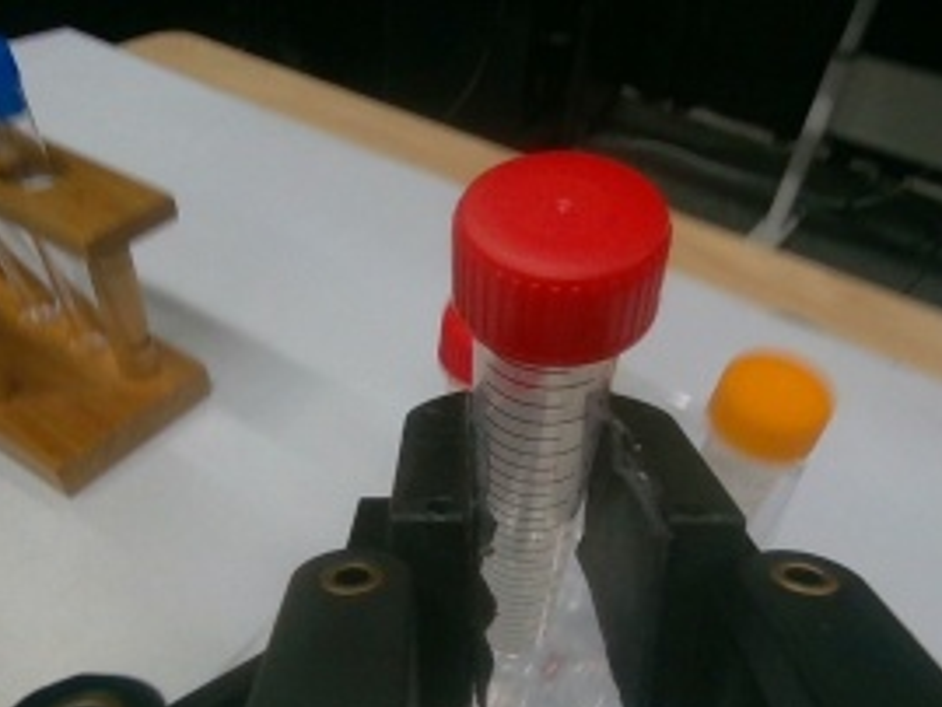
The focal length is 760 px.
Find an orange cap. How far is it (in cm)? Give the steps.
Location: (772, 411)
Edge pixels: (722, 381), (819, 429)
Size in the image = sqrt((819 - 722)^2 + (429 - 381)^2) = 108 px
Real size ≈ 1.9 cm
Depth = focal length * real size / size in the image = 760 * 1.9 / 108 = 13.4 cm
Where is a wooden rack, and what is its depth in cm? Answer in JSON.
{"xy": [64, 383], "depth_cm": 27.7}
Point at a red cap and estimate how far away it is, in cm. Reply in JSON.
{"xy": [558, 218], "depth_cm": 5.9}
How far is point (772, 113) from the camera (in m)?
1.991
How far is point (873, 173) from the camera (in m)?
1.870
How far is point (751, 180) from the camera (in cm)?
183.3
